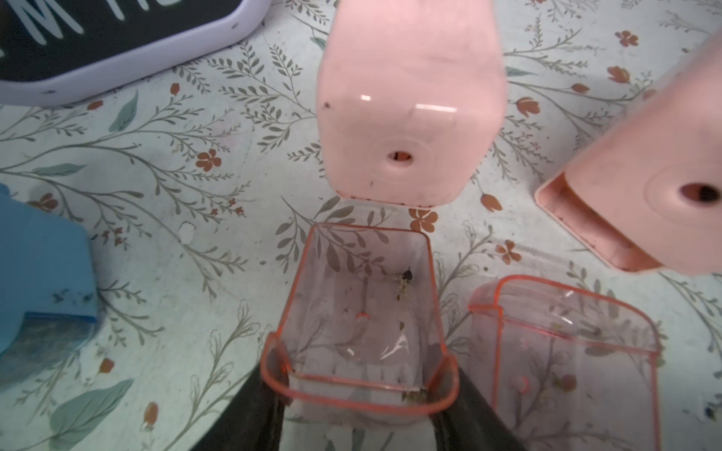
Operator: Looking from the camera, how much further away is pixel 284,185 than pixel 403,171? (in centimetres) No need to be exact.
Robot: 6 cm
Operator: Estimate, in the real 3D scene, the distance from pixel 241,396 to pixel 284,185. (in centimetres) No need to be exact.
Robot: 10 cm
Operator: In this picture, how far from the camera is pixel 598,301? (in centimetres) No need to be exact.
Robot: 12 cm
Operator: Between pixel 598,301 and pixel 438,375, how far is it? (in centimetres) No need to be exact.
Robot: 9 cm
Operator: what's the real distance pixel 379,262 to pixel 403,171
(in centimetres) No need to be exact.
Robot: 5 cm
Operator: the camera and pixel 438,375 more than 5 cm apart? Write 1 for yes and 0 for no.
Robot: 1
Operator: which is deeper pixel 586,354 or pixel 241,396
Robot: pixel 586,354
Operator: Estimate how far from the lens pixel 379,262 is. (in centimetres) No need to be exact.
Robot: 13 cm
